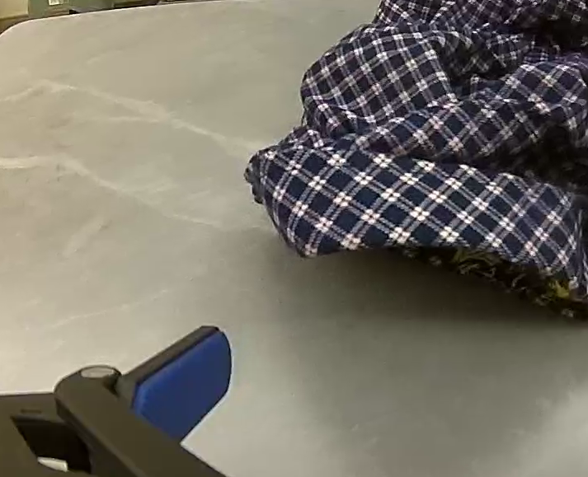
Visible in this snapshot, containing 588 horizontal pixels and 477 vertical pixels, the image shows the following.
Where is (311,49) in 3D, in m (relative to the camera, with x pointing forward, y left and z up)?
(0.515, -0.011, 0.162)

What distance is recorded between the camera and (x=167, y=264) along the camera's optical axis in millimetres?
321

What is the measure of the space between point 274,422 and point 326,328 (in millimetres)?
54

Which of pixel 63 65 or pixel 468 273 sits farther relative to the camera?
pixel 63 65

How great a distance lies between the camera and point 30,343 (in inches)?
11.21

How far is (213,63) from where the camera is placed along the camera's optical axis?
52.1cm

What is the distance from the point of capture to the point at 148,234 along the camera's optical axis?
0.343m

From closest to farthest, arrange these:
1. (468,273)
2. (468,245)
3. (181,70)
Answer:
1. (468,245)
2. (468,273)
3. (181,70)

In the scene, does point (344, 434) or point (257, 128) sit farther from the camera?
point (257, 128)

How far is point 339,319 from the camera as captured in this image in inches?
10.88

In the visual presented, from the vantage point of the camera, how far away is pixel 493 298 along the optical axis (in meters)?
0.272

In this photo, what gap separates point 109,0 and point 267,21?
4.321 ft

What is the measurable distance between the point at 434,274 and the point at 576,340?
0.076 m

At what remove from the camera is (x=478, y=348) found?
250mm

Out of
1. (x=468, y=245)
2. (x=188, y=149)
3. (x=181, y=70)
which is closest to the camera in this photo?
(x=468, y=245)

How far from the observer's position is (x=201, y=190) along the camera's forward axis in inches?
14.54

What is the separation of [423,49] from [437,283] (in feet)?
0.364

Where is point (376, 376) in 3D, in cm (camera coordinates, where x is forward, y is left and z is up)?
(24.8, -3.2, -5.7)

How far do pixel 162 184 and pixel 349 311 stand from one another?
16.1 cm

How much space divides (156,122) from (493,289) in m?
0.281

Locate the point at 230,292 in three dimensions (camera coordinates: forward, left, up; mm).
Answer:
(298, 31, -26)

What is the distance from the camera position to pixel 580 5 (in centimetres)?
35.6
